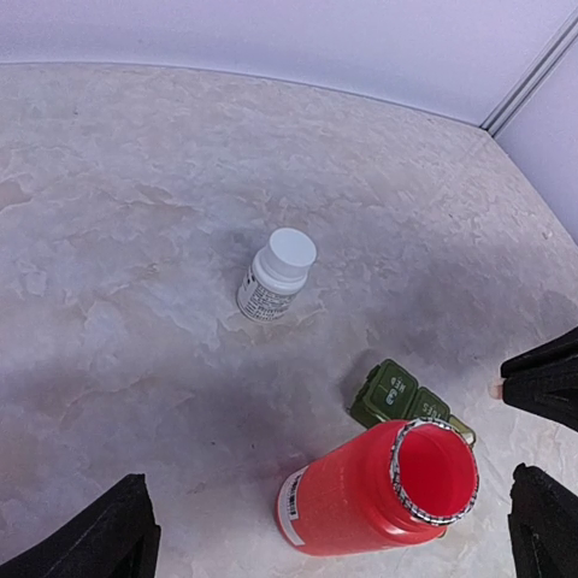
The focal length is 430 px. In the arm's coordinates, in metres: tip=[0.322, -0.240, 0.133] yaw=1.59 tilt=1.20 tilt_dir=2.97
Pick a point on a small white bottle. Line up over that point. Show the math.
Small white bottle: pixel (278, 271)
Spot straight below the gripper: (216, 540)
Offset right in the image ≈ 0.007 m
Offset up in the image ≈ 0.138 m
Image right, in the arm's axes = (cos(yaw), sin(yaw)) = (cos(1.59), sin(1.59)) = (-0.019, 1.000)
Image up, in the arm's axes = (-sin(yaw), cos(yaw)) = (-1.000, -0.019)
Move = offset right × image right + offset up × image up = 0.007 × (-0.019, 1.000) + 0.138 × (-1.000, -0.019) = (-0.138, 0.004) m
Target = tip + move = (0.322, -0.240) + (-0.138, 0.004) = (0.184, -0.236) m
Distance to move = √((-0.138)² + 0.004²) = 0.138 m
Already lined up (within 0.02 m)? 0.138 ≥ 0.02, so no
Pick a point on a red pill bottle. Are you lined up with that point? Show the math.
Red pill bottle: pixel (388, 490)
Spot straight below the gripper: (216, 540)
Offset right in the image ≈ 0.036 m
Offset up in the image ≈ 0.011 m
Image right, in the arm's axes = (cos(yaw), sin(yaw)) = (cos(1.59), sin(1.59)) = (-0.019, 1.000)
Image up, in the arm's axes = (-sin(yaw), cos(yaw)) = (-1.000, -0.019)
Move = offset right × image right + offset up × image up = 0.036 × (-0.019, 1.000) + 0.011 × (-1.000, -0.019) = (-0.012, 0.036) m
Target = tip + move = (0.322, -0.240) + (-0.012, 0.036) = (0.310, -0.204) m
Distance to move = √((-0.012)² + 0.036²) = 0.038 m
Lined up (within 0.02 m)? 0.038 ≥ 0.02, so no
